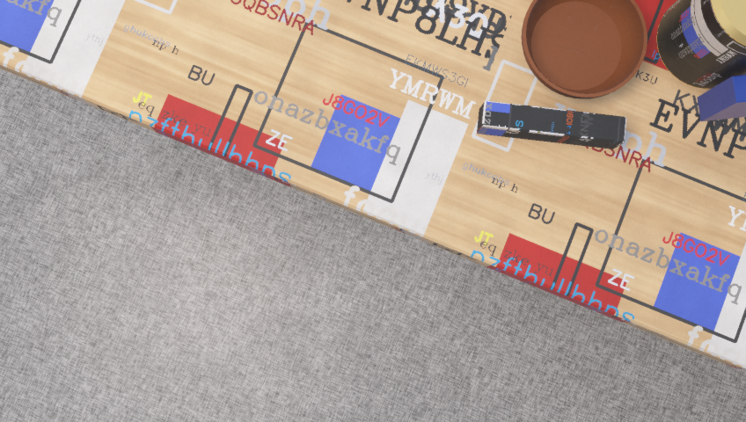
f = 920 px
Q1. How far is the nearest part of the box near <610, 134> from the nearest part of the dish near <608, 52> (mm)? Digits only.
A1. 11

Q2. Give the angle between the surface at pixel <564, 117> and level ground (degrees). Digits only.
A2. 0

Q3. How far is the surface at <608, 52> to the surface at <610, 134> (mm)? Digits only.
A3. 75

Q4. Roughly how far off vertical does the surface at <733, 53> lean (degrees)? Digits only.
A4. 0

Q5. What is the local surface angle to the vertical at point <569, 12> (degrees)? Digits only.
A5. 90

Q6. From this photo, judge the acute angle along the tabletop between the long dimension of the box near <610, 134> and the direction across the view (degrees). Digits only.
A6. 6

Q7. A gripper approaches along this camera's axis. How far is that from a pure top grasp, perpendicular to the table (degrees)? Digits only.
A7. 7

